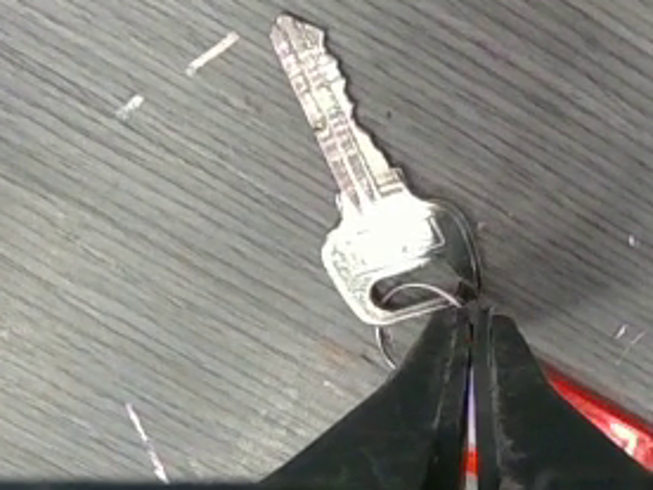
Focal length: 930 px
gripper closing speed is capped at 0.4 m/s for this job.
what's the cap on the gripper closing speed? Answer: the gripper closing speed is capped at 0.4 m/s.
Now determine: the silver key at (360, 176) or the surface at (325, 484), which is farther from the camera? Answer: the silver key at (360, 176)
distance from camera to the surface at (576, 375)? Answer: 15.3 cm
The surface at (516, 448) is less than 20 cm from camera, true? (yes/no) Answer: yes
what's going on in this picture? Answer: a metal key on a ring lies on a grey, streaky surface, with dark gripper fingers and something shiny and red at the bottom of the view.
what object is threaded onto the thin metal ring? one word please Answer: key
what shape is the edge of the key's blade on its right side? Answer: jagged, with uneven notches
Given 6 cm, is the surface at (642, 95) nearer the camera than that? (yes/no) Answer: no
